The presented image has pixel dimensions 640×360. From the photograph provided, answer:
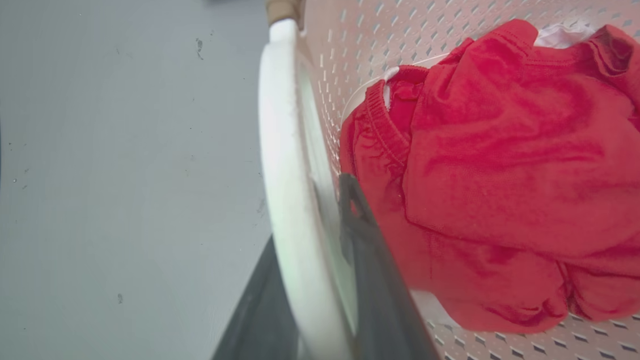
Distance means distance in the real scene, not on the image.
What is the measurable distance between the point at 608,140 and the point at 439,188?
12.3cm

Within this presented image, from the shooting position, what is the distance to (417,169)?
20.7cm

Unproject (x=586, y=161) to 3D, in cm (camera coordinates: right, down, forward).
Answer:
(18.7, -1.3, 17.9)

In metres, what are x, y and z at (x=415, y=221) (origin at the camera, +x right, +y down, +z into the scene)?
(0.071, 0.031, 0.205)

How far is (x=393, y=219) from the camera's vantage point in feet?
0.72

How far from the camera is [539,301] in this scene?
178 millimetres

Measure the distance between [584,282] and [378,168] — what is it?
160 millimetres

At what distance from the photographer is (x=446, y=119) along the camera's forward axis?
210 millimetres

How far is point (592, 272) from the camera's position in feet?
0.57

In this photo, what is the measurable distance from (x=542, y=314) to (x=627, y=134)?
0.461ft

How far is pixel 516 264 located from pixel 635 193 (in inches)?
3.70

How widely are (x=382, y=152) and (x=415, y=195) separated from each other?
0.04 meters

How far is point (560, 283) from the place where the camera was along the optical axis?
0.18 metres

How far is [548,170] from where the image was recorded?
184mm

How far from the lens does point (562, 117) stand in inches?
7.59

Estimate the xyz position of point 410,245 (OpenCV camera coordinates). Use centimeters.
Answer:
(6.9, 5.0, 21.2)

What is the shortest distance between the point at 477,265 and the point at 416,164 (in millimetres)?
84

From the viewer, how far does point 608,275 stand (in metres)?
0.17
